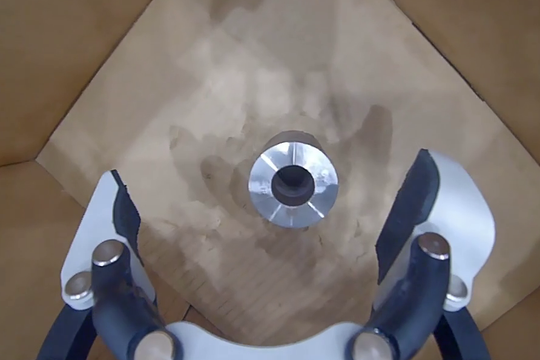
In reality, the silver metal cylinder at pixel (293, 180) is 3.9 cm wide.
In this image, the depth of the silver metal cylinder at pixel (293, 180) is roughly 13.8 cm.
